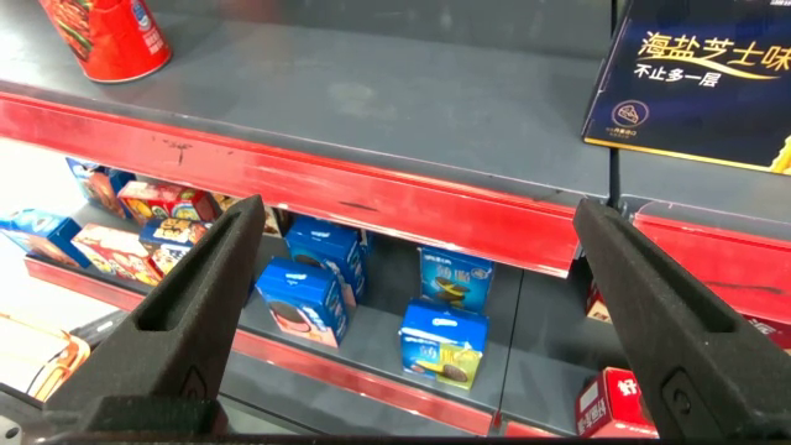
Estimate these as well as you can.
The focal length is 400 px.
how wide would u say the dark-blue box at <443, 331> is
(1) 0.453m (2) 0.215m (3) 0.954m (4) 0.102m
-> (4) 0.102m
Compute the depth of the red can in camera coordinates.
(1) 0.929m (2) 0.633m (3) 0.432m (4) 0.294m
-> (4) 0.294m
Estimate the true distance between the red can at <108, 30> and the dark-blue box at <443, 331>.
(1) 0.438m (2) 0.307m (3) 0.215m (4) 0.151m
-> (1) 0.438m
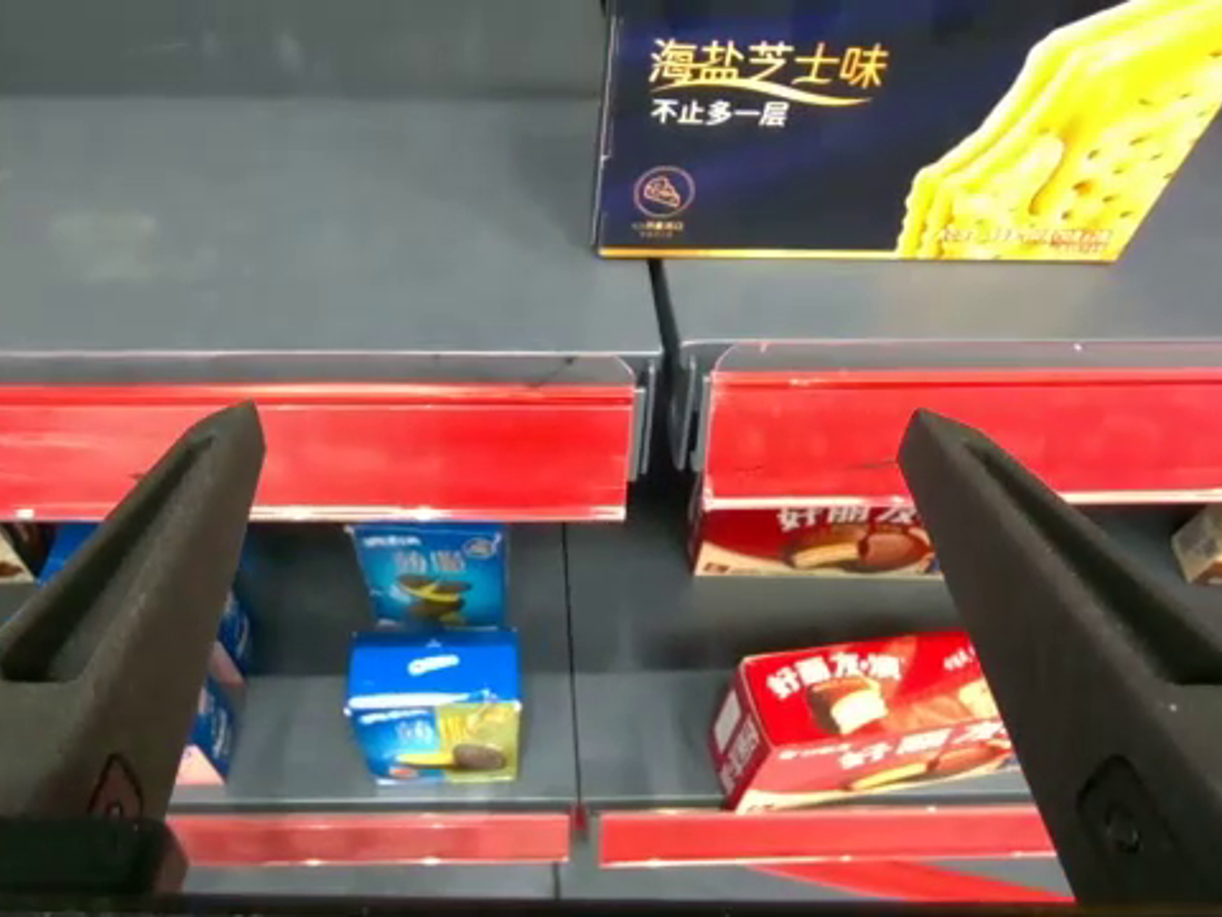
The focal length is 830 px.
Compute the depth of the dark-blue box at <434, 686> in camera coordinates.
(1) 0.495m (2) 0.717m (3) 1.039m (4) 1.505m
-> (1) 0.495m
